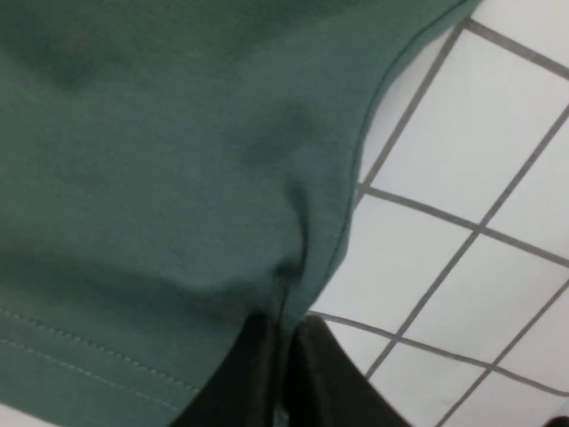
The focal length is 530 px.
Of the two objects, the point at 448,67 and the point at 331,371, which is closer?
the point at 331,371

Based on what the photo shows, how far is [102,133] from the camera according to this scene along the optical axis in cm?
13.1

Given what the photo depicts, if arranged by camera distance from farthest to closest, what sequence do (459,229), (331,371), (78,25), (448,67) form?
(459,229) → (448,67) → (78,25) → (331,371)

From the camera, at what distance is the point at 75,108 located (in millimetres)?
128

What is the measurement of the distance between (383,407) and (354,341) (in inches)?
4.81

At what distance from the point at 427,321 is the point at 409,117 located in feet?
0.271

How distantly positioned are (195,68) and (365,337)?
120 mm

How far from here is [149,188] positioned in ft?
0.454

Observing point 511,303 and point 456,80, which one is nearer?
point 456,80

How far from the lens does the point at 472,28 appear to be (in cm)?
14.0

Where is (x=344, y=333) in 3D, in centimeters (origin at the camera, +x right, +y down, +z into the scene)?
(2.2, 4.4, 19.7)

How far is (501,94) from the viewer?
15.4 centimetres

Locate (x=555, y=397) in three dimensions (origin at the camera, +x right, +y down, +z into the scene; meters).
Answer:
(0.116, 0.079, 0.233)

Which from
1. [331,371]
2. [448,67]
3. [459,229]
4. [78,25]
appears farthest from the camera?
[459,229]

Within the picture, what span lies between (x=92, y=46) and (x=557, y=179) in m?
0.142

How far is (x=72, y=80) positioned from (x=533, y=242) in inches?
6.03

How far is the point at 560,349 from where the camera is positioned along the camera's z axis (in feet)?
0.712

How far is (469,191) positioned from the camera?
0.170 meters

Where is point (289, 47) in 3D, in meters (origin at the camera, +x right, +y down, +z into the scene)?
(0.001, -0.038, 0.124)

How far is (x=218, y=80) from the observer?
127 millimetres

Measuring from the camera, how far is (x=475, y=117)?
157 mm

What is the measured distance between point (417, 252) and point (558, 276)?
56mm

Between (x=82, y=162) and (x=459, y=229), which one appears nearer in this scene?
(x=82, y=162)
